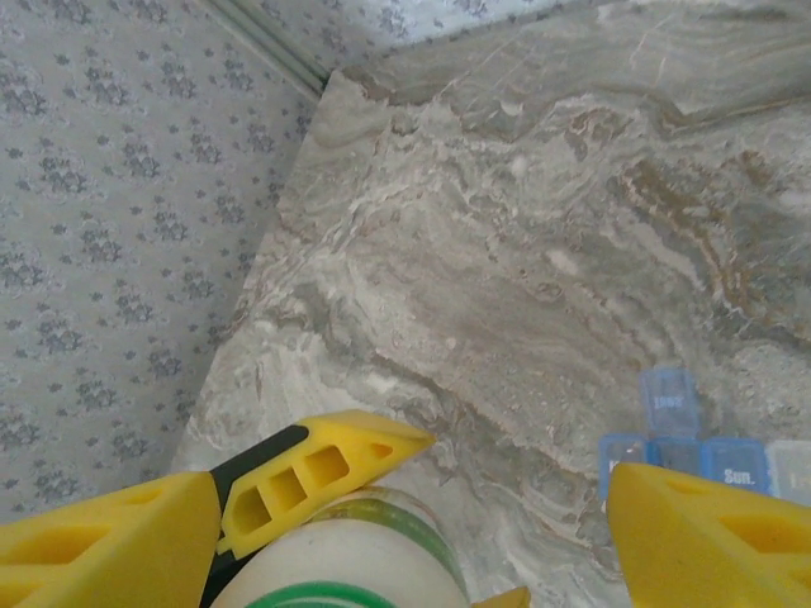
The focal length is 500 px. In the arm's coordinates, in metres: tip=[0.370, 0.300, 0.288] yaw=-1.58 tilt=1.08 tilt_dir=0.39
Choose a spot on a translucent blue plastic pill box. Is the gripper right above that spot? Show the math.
Translucent blue plastic pill box: pixel (691, 443)
Going straight down, the gripper lands at: (694, 542)
Gap right in the picture ≈ 0.016 m
Gap up in the picture ≈ 0.050 m
Picture right, in the arm's axes = (cos(yaw), sin(yaw)) = (cos(-1.58), sin(-1.58)) = (-0.009, -1.000)
Picture up, in the arm's axes = (-sin(yaw), cos(yaw)) = (1.000, -0.009)
Move = gap right × picture right + gap up × picture up = 0.016 × (-0.009, -1.000) + 0.050 × (1.000, -0.009) = (0.050, -0.016) m
Target = tip + move = (0.370, 0.300) + (0.050, -0.016) = (0.420, 0.284) m
Length of the move = √(0.050² + (-0.016)²) = 0.052 m
Lined up (within 0.02 m)? 0.052 ≥ 0.02, so no
